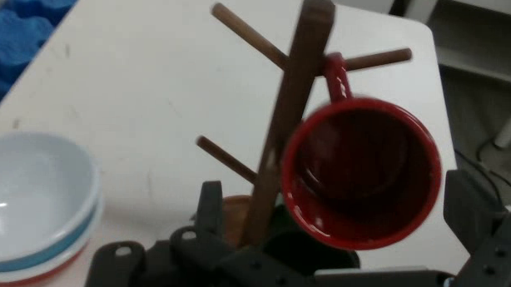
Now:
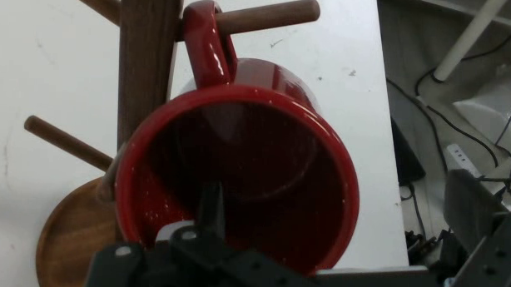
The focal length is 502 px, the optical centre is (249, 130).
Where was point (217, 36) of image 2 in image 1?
[344, 71]
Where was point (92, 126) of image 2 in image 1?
[212, 162]
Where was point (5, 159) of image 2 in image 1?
[151, 183]
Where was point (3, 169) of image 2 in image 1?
[150, 190]
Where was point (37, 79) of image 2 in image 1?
[170, 126]
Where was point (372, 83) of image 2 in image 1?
[439, 136]
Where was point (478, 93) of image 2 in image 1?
out of view
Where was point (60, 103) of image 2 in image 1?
[188, 144]
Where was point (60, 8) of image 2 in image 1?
[184, 74]
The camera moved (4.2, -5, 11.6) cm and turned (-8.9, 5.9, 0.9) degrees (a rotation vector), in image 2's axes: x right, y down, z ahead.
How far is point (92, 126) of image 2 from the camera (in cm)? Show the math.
Match in image 1: (212, 162)
Lens distortion: small
With the camera's turn undone = (212, 162) rotated by (8.9, -5.9, -0.9) degrees = (159, 85)
Disparity in x = 159 - 92 = 67 px
Pixels from centre = 159 - 249 = -90 px
Depth = (focal length × move right - pixels from centre × move ahead) / disparity = (502 × 4.2 - (-90) × 11.6) / 67 = (2108.4 - (-1044)) / 67 = 3152.4 / 67 = 47.1 cm
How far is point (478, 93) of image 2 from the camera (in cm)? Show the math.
Match in image 1: out of view, so can't triangulate
Depth ≈ 133.3 cm
